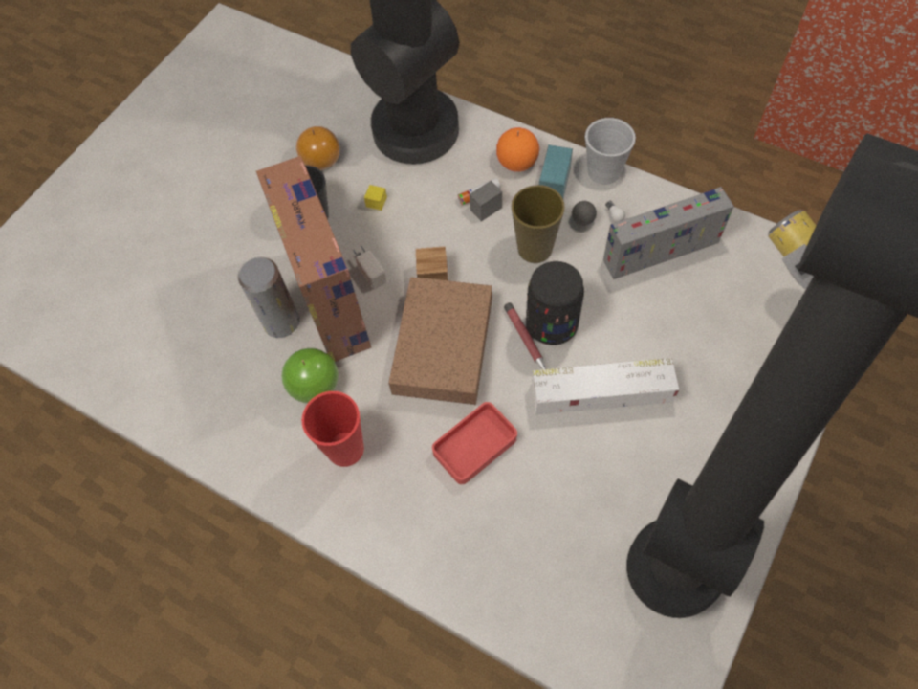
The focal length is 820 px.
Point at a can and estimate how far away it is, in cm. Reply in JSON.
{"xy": [269, 297], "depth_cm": 105.3}
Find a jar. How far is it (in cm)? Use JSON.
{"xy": [554, 302], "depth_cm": 103.2}
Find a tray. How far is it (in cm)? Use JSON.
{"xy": [474, 443], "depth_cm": 106.4}
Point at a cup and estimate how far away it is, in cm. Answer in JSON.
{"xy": [334, 426], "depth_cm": 105.6}
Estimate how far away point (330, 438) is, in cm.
106.8
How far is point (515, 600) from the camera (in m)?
0.97
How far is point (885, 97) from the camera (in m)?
2.08
